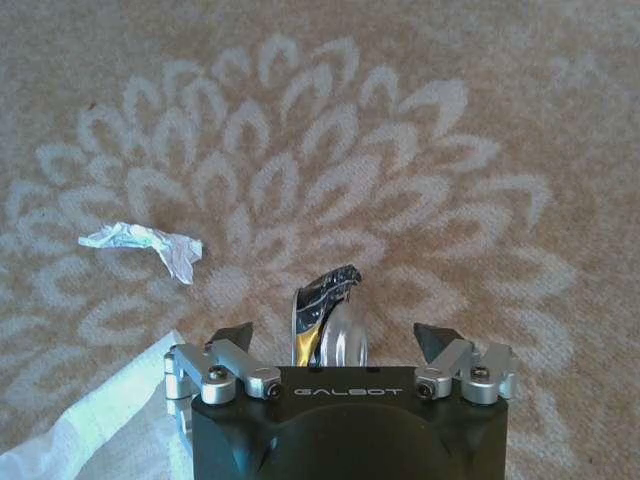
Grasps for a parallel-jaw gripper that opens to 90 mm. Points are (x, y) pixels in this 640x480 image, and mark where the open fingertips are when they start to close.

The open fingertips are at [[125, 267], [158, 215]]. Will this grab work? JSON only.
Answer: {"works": true}

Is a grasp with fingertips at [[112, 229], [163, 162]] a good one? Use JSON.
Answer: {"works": false, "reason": "finger_hits_object"}

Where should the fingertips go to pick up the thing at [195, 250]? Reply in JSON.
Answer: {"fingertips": [[140, 264], [163, 218]]}

